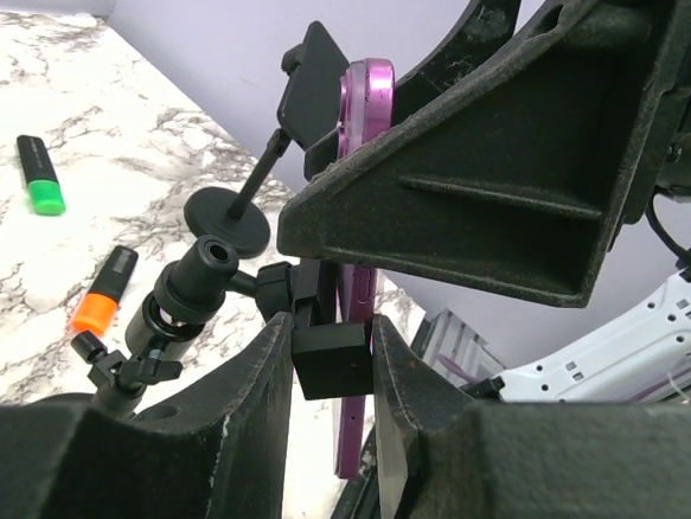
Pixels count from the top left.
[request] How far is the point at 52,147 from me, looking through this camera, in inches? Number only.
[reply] 20.3
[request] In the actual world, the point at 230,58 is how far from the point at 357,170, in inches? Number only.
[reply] 28.0
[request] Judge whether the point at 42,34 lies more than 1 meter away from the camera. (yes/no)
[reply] no
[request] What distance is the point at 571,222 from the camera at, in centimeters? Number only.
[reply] 11.4
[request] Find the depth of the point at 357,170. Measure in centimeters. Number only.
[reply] 11.6
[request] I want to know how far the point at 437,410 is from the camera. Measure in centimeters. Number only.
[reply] 7.3
